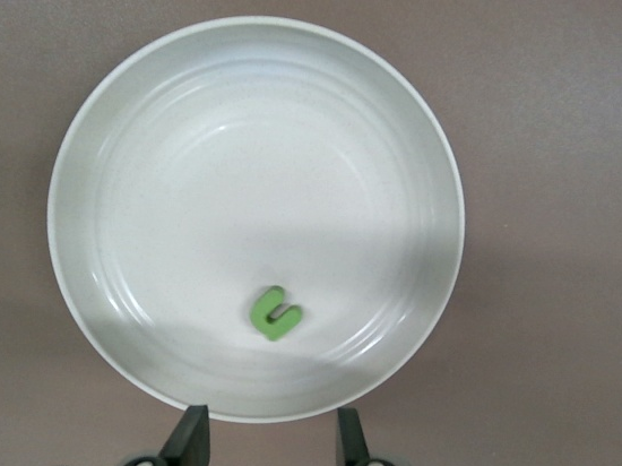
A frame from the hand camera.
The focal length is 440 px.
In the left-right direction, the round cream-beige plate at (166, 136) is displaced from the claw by 5.4 centimeters to the left.
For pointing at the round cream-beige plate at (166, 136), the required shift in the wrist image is up.
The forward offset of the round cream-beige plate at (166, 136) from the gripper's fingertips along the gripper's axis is 5.9 centimeters.
